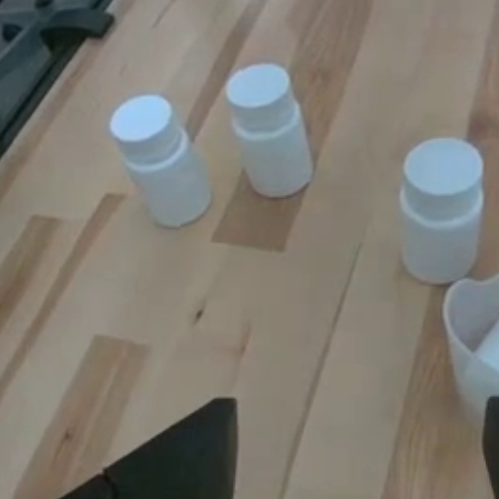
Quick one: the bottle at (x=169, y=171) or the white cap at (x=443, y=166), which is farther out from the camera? The bottle
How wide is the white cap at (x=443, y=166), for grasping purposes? Approx. 1.3 inches
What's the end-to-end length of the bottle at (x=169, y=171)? Approx. 3.0 inches
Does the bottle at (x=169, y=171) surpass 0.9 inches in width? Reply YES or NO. YES
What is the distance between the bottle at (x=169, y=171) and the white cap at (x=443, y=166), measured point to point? Approx. 6.0 inches
